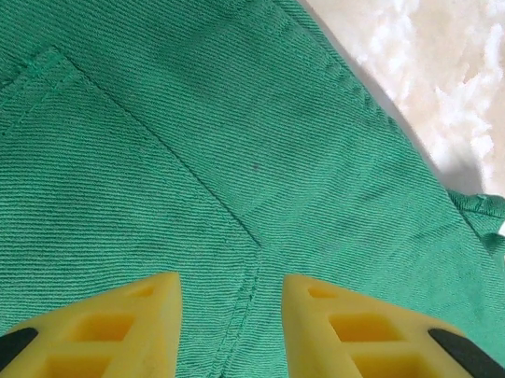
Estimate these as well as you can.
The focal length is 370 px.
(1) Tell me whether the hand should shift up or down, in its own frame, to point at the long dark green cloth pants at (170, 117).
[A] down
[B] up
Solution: B
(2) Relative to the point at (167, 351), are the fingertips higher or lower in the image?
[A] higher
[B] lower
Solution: A
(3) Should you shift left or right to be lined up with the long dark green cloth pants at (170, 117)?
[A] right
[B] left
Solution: B
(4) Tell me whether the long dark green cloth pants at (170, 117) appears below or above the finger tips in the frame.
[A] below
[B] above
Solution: B
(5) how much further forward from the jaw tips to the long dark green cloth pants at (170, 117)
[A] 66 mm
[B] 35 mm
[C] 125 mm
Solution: A
